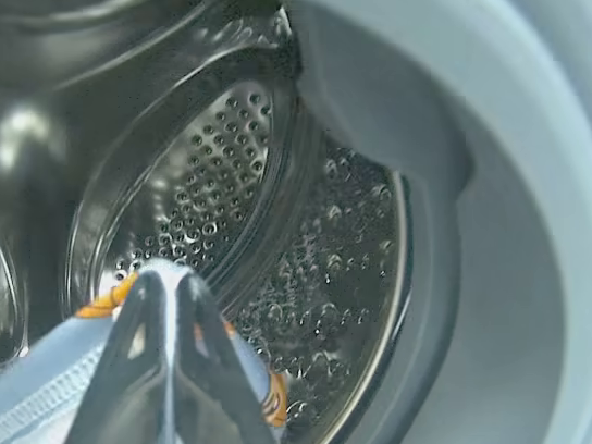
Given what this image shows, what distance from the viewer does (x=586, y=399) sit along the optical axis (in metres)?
0.14

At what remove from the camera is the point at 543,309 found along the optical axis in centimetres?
12.5

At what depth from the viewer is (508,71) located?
9.0 cm

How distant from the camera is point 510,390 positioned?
148 mm

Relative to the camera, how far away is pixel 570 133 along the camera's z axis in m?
0.10

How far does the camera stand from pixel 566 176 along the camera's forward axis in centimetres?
10.5

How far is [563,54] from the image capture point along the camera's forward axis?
0.311ft

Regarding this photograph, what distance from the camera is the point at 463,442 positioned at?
0.575 ft
